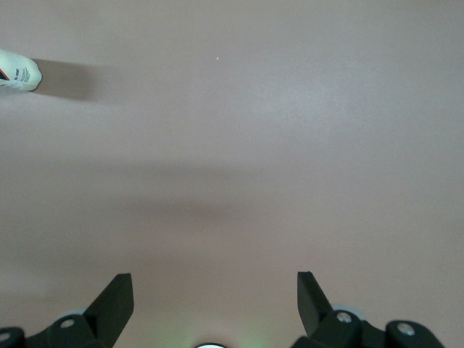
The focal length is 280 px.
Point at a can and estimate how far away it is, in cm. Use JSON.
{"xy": [19, 72], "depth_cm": 55.1}
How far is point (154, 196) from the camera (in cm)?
64.6
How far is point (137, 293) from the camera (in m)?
0.689
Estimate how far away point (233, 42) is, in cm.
58.0
